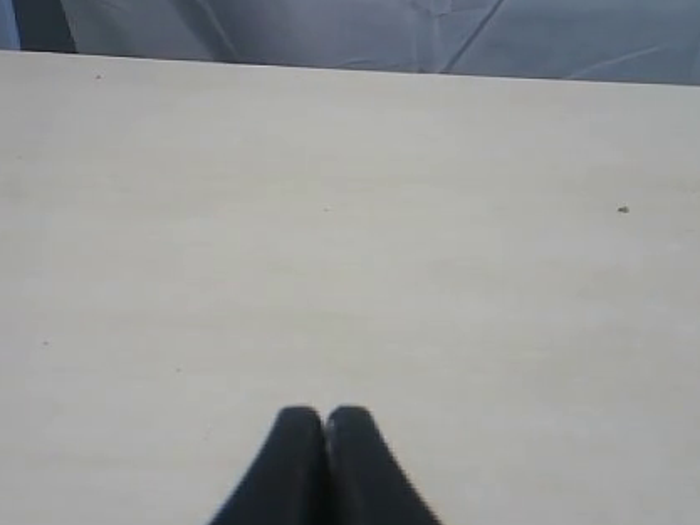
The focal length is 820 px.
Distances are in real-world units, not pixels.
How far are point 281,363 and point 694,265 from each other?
0.800 feet

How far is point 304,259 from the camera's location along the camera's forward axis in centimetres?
45.0

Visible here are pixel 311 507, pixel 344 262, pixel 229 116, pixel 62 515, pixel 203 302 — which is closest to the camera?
pixel 311 507

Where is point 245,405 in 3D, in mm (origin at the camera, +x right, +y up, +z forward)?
(-45, -62, 358)

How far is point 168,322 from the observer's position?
0.40m

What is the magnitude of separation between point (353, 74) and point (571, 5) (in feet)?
0.84

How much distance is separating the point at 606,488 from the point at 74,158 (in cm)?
37.2

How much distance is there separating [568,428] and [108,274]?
23.8 centimetres

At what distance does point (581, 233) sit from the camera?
490 mm

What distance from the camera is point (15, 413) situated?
34.5cm

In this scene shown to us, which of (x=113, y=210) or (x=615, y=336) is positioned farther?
(x=113, y=210)

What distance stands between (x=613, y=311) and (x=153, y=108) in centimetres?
34.9

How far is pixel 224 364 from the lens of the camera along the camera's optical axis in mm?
377

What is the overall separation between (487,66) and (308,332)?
513mm

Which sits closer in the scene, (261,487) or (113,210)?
(261,487)

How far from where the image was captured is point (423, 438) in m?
0.35

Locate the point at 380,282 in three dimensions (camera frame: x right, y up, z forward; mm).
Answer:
(16, -11, 437)

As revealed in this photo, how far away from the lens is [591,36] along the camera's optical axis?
0.81 m

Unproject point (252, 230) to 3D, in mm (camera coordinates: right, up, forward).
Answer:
(-56, 18, 470)

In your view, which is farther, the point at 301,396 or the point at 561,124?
the point at 561,124

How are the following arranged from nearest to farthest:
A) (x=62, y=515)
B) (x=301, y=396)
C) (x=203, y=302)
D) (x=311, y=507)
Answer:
(x=311, y=507), (x=62, y=515), (x=301, y=396), (x=203, y=302)

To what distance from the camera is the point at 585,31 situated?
805 mm

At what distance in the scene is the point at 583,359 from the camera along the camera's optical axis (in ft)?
1.31
